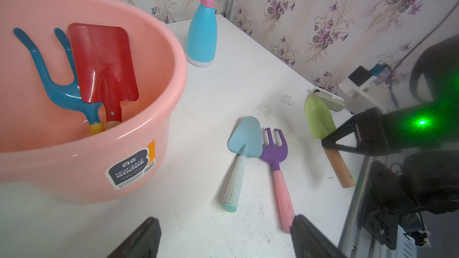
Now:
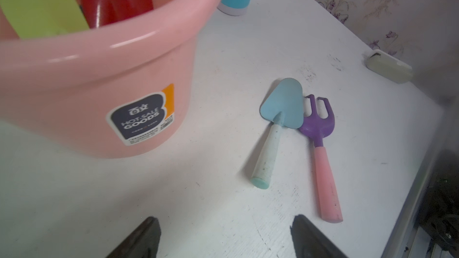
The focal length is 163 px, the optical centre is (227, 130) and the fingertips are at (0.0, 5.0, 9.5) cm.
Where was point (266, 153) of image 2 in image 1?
[233, 181]
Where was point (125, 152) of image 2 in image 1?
[114, 195]
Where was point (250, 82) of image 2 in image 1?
[218, 121]
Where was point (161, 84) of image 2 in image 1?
[146, 143]
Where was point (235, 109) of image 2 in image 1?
[207, 146]
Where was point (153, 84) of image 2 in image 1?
[141, 144]
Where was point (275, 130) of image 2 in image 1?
[240, 160]
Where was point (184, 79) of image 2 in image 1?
[163, 134]
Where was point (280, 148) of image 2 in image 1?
[245, 175]
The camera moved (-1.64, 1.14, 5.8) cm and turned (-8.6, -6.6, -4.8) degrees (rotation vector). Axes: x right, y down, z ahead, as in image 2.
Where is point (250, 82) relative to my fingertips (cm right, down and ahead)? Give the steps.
Same point in image 1: (218, 121)
Lens distortion: small, but non-square pixels can throw off triangulation
Depth by eye ≈ 31.1 cm
Right of the camera ≈ 4.5 cm
Down from the camera ≈ -8.6 cm
From the fingertips = (right, down, depth) - fingertips = (4.5, -8.6, 31.1) - (0.0, 5.0, 9.5) = (4.5, -13.6, 21.6) cm
If I closed now, would that point be between the fingertips? no
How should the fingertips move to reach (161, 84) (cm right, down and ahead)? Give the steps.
Same point in image 1: (146, 143)
Lens distortion: small, but non-square pixels can throw off triangulation
Depth by eye ≈ 11.7 cm
Right of the camera ≈ -4.7 cm
Down from the camera ≈ -3.1 cm
From the fingertips = (right, down, depth) - fingertips = (-4.7, -3.1, 11.7) - (0.0, 5.0, 9.5) = (-4.7, -8.1, 2.2) cm
If I closed now, would that point be between the fingertips? no
